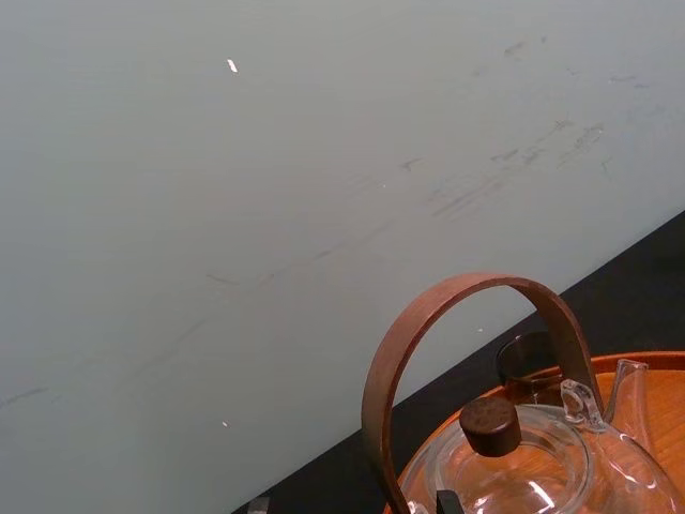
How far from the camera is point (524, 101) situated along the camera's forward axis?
1.387 ft

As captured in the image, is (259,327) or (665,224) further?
(665,224)

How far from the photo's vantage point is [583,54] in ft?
1.43

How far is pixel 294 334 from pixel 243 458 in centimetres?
12.6

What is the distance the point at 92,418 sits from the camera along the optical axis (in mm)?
344

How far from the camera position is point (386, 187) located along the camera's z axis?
0.39m

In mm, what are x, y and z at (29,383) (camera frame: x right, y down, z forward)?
(-246, 99, 327)

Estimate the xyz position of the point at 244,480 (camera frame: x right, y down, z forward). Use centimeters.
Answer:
(-9.5, 20.8, 39.2)

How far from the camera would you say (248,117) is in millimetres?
345

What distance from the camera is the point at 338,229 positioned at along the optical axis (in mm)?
382

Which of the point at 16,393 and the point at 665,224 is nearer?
the point at 16,393

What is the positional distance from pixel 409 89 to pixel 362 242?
0.14 metres

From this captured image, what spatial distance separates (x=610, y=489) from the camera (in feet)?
0.53

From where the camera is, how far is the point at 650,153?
0.49 meters

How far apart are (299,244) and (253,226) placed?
43 millimetres

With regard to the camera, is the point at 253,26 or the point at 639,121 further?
the point at 639,121

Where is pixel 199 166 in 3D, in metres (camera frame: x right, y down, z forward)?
(-0.118, -0.073, 0.341)

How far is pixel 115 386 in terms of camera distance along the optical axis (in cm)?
34.5

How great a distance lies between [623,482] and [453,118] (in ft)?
1.06

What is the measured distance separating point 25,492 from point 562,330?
0.42 meters

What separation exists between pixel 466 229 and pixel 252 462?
11.91 inches
